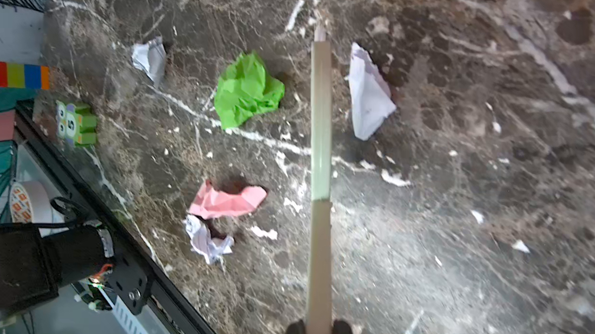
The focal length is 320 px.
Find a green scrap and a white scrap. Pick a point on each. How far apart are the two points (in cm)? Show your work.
Green scrap: at (249, 91), depth ≈ 26.0 cm
White scrap: at (367, 98), depth ≈ 22.2 cm
Offset across the image ≈ 9.0 cm
Depth offset = 26.0 − 22.2 = 3.8 cm
Distance = √(offset across the image² + depth offset²) = √(9.0² + 3.8²) = 9.8 cm
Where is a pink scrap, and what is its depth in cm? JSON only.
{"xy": [229, 202], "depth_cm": 29.9}
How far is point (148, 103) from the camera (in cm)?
36.9
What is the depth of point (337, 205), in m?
0.26
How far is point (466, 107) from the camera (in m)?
0.20
